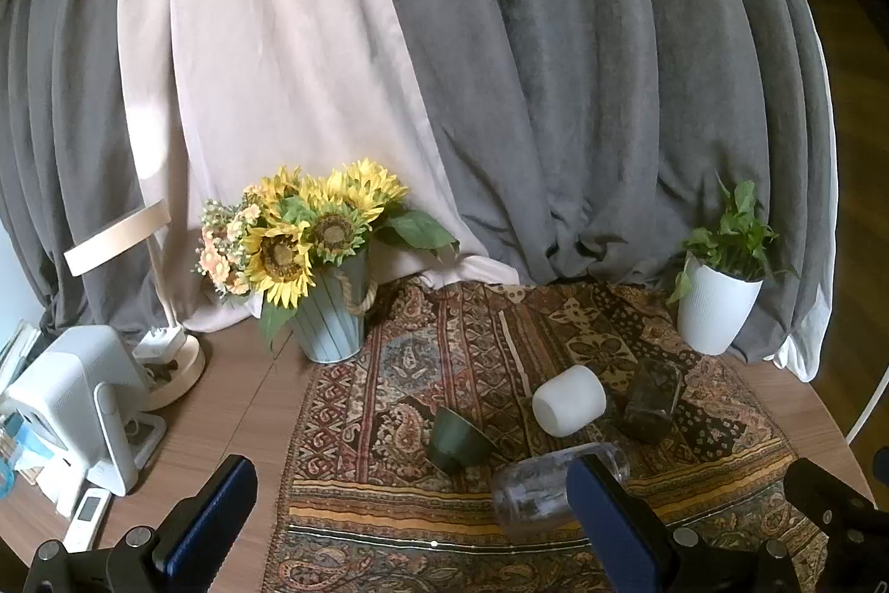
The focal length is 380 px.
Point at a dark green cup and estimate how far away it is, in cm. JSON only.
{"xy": [457, 438], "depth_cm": 35.0}
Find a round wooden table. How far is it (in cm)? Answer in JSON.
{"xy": [220, 400], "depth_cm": 50.3}
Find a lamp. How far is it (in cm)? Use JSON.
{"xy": [171, 339], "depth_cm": 54.9}
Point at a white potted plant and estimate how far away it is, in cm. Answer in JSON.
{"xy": [717, 302], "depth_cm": 41.4}
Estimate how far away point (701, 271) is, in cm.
41.6
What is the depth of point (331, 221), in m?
0.384
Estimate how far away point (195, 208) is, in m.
0.588
